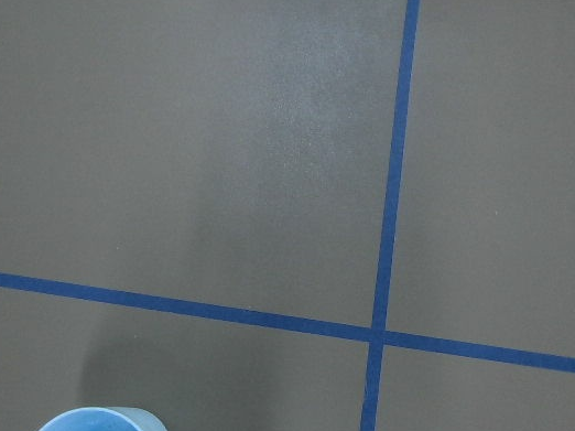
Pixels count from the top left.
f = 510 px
### In three-dimensional space, how far apart are point (279, 383) and point (131, 99)?
Approx. 25 cm.

### Give the depth of point (182, 201) relative to the camera.
Approx. 38 cm.

### Tell me how far into the scene point (131, 99) sits, measured from the camera.
Approx. 40 cm.

### Can you tell how far point (532, 335) is from the camera?
Approx. 37 cm.

### How distant is point (454, 201) from point (566, 57)?
Approx. 16 cm.

